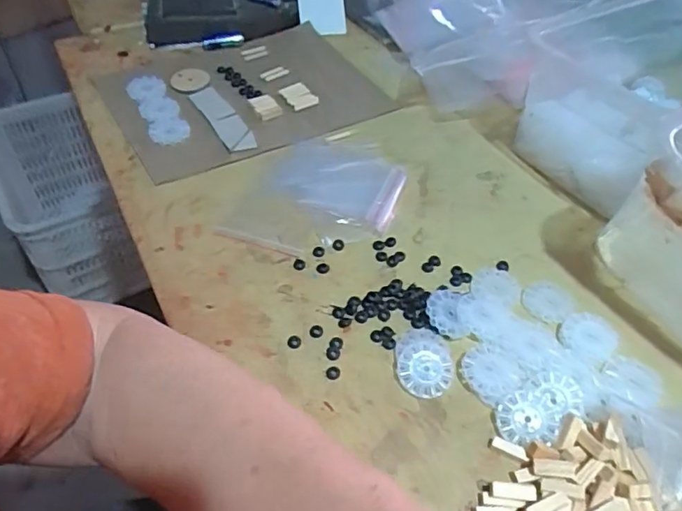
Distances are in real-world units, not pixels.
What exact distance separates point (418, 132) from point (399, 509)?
457 millimetres

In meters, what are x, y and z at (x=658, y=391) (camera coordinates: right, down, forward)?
(0.231, 0.099, 0.399)

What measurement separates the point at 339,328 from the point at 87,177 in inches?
46.65

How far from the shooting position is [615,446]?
0.34 metres

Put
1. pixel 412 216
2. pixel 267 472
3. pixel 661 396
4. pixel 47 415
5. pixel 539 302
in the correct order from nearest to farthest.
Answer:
pixel 267 472 < pixel 47 415 < pixel 661 396 < pixel 539 302 < pixel 412 216

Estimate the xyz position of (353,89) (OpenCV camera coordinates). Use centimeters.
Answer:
(1.4, -19.1, 63.4)

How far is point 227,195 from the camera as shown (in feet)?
1.65

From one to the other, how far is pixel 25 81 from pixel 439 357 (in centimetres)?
159.7

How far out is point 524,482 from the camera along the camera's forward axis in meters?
0.34

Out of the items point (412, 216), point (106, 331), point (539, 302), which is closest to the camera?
point (106, 331)

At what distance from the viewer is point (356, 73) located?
65.5cm

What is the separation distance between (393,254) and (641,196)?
0.19m

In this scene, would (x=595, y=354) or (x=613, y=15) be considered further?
(x=613, y=15)

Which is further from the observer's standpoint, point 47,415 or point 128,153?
point 128,153

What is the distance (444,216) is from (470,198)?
1.52 inches

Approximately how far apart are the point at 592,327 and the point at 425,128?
0.936 feet

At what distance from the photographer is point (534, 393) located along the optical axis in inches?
14.97

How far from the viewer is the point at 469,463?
1.177 ft

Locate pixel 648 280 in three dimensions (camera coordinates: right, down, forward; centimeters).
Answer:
(24.9, 2.1, 44.3)

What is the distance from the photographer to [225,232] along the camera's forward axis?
47.8cm

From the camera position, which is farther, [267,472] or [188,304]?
[188,304]

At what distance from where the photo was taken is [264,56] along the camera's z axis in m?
0.66

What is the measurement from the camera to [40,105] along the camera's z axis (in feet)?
4.20
